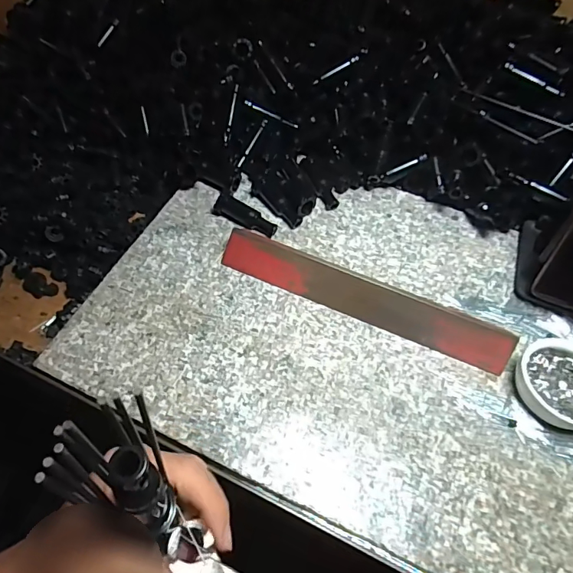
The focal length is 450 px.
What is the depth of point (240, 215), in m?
0.449
